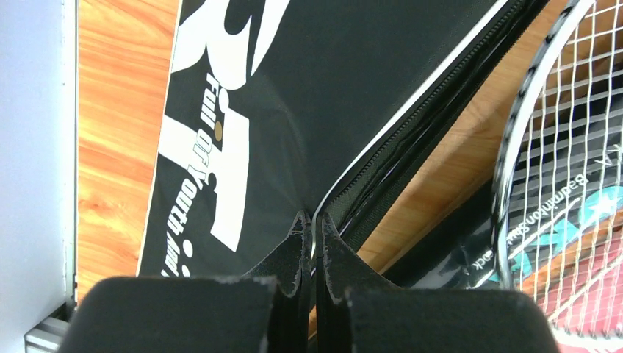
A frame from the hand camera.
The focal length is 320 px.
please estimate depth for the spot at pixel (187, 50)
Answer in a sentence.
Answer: The z-distance from the camera to the spot at pixel (187, 50) is 8.2 inches.
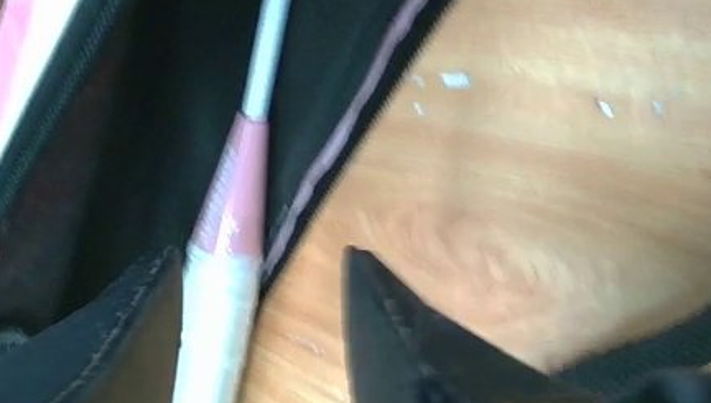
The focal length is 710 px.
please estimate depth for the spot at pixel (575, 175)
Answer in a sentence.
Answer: The z-distance from the camera to the spot at pixel (575, 175) is 6.9 inches.
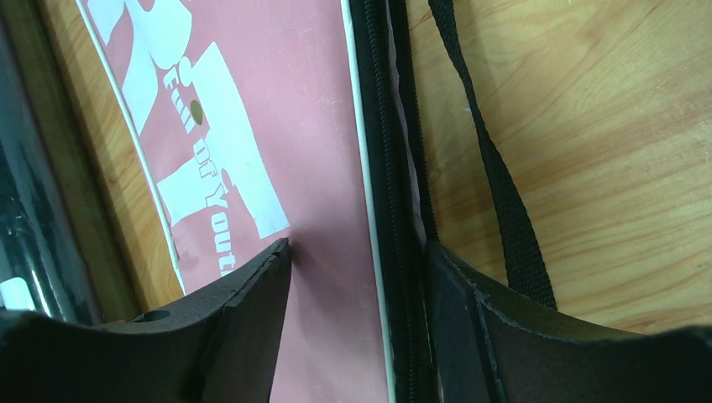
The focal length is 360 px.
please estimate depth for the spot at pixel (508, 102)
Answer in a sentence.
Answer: The z-distance from the camera to the spot at pixel (508, 102) is 5.1 inches.
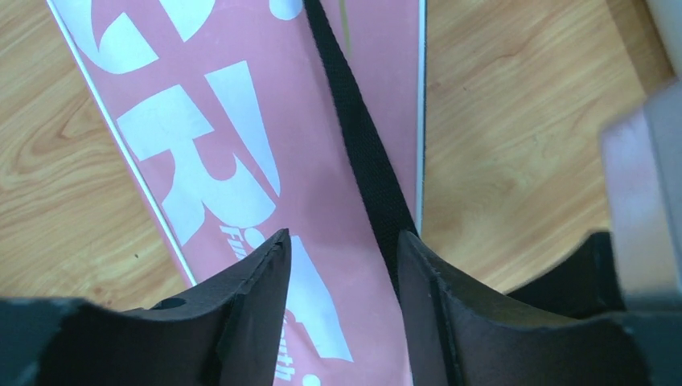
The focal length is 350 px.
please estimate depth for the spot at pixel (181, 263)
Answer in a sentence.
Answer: The z-distance from the camera to the spot at pixel (181, 263) is 9.4 inches.
